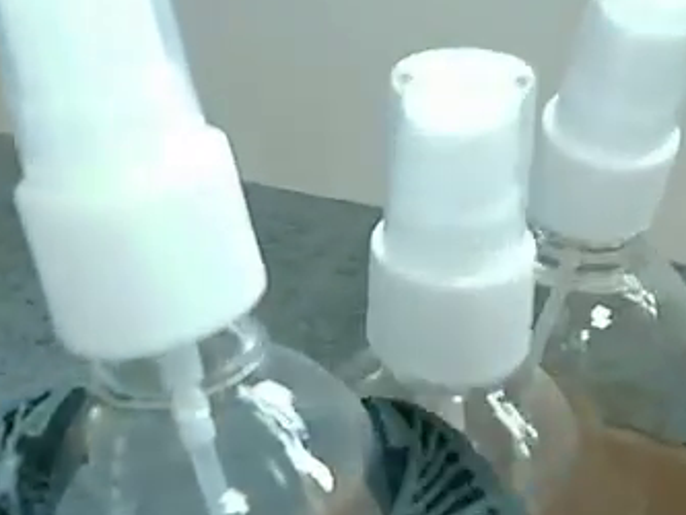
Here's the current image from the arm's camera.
| the bottle @ (122, 211) depth (from camera) (mm) | 93 |
| camera depth of the spot at pixel (112, 215) (mm) | 93 |
| closest between the spot at pixel (382, 454) and the spot at pixel (336, 314) | spot at pixel (382, 454) |
| the spot at pixel (52, 223) depth (mm) | 95 |
| estimated 3D distance, the bottle @ (122, 211) to the spot at pixel (73, 406) (mm) | 30 |
| camera depth of the spot at pixel (264, 112) (mm) | 438 |
| distance from camera to the spot at pixel (46, 83) (mm) | 88 |
